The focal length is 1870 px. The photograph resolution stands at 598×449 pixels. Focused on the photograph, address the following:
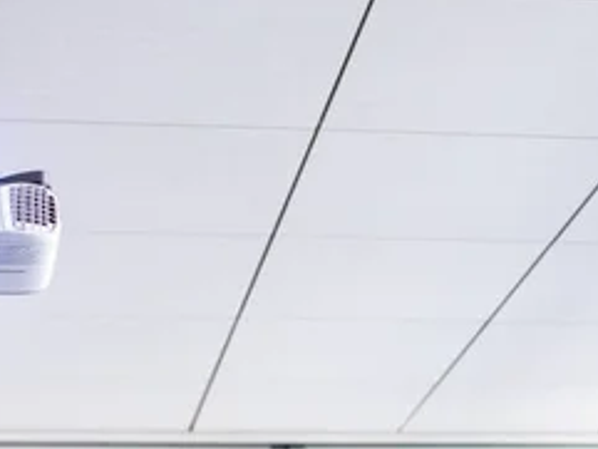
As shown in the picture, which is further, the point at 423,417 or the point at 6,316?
the point at 423,417

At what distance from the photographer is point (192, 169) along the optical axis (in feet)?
14.2

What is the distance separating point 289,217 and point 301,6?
1.18 meters

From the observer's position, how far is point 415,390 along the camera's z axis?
6.28 metres

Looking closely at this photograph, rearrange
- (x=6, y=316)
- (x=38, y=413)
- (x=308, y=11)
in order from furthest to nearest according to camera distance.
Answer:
(x=38, y=413)
(x=6, y=316)
(x=308, y=11)

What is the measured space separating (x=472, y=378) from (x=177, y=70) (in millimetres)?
2624

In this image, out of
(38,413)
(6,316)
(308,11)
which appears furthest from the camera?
(38,413)

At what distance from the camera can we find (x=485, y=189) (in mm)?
4533

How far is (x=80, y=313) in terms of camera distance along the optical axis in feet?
17.5

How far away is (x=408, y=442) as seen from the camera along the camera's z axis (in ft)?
22.6

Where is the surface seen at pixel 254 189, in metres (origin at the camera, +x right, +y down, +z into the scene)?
(-0.11, -0.08, 4.47)

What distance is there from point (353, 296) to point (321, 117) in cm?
131

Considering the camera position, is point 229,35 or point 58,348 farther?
point 58,348

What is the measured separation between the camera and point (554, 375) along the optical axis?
6204 millimetres

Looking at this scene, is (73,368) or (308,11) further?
(73,368)

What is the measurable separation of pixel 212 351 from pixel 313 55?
7.01 ft

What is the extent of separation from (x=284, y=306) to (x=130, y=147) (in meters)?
1.29

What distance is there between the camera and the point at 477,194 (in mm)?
4564

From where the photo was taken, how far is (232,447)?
6.77 metres

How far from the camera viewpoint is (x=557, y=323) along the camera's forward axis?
5.64 m

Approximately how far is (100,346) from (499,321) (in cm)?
121

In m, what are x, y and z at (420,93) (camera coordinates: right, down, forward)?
(0.26, -0.28, 3.97)

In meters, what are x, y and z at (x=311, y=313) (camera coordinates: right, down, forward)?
(0.04, 0.26, 5.46)
